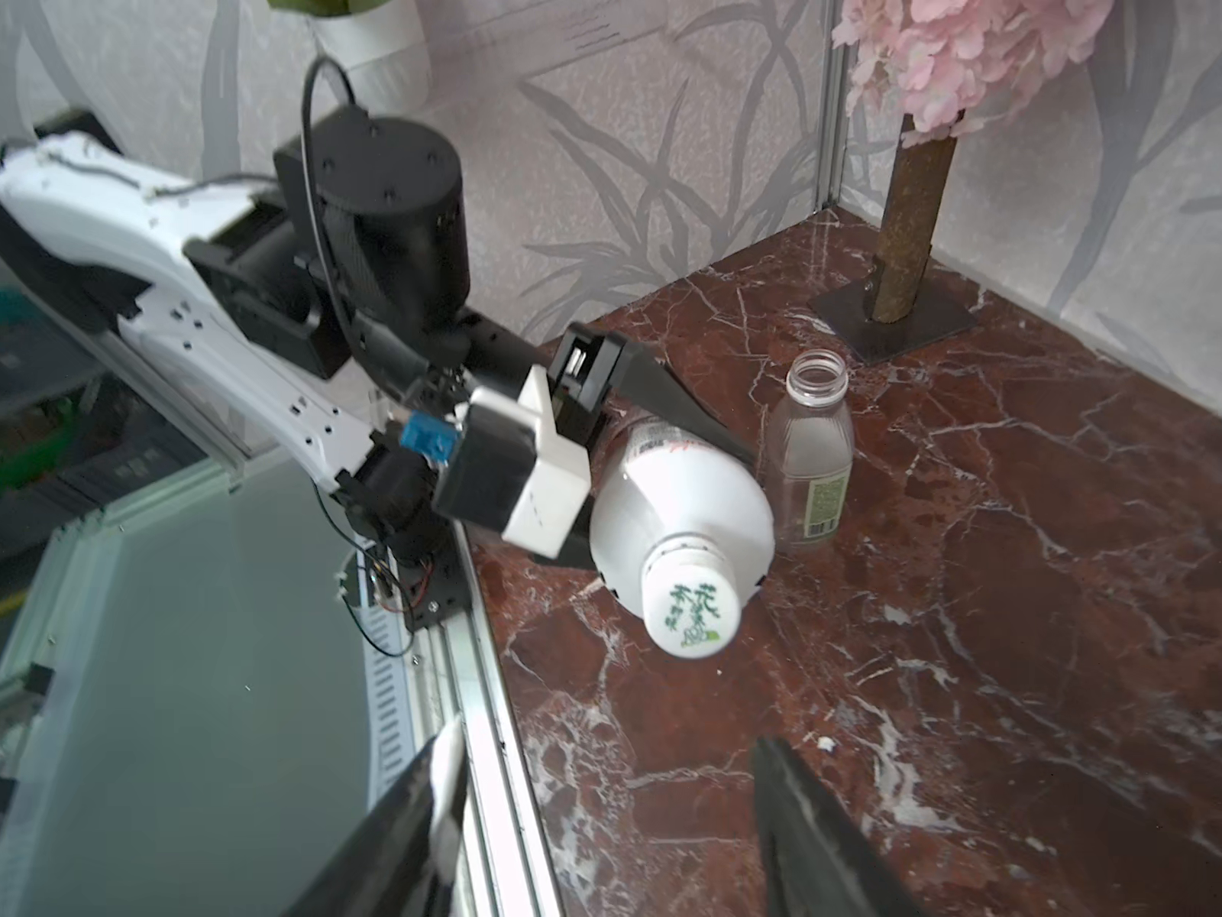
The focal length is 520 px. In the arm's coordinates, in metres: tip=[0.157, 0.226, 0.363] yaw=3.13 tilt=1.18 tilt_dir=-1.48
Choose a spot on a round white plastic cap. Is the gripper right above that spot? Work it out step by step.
Round white plastic cap: at (693, 609)
Going straight down, the gripper lands at: (721, 886)
Offset right in the picture ≈ 0.016 m, after correcting for the viewing angle (in raw pixels, the point is left of the landing spot)
Offset up in the picture ≈ 0.046 m
Picture right, in the arm's axes = (cos(yaw), sin(yaw)) = (cos(3.13), sin(3.13)) = (-1.000, 0.012)
Picture up, in the arm's axes = (-sin(yaw), cos(yaw)) = (-0.012, -1.000)
Move = offset right * picture right + offset up * picture up = 0.016 * (-1.000, 0.012) + 0.046 * (-0.012, -1.000) = (-0.017, -0.046) m
New position = tip + move = (0.157, 0.226) + (-0.017, -0.046) = (0.140, 0.180) m
Length of the move = sqrt((-0.017)^2 + (-0.046)^2) = 0.049 m
Lined up (within 0.02 m)? 0.049 >= 0.02, so no
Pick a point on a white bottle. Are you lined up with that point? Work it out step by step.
White bottle: at (683, 517)
Going straight down, the gripper lands at: (721, 886)
Offset right in the picture ≈ 0.016 m, after correcting for the viewing angle (in raw pixels, the point is left of the landing spot)
Offset up in the picture ≈ 0.083 m
Picture right, in the arm's axes = (cos(yaw), sin(yaw)) = (cos(3.13), sin(3.13)) = (-1.000, 0.012)
Picture up, in the arm's axes = (-sin(yaw), cos(yaw)) = (-0.012, -1.000)
Move = offset right * picture right + offset up * picture up = 0.016 * (-1.000, 0.012) + 0.083 * (-0.012, -1.000) = (-0.017, -0.083) m
New position = tip + move = (0.157, 0.226) + (-0.017, -0.083) = (0.140, 0.143) m
Length of the move = sqrt((-0.017)^2 + (-0.083)^2) = 0.085 m
Lined up (within 0.02 m)? 0.085 >= 0.02, so no
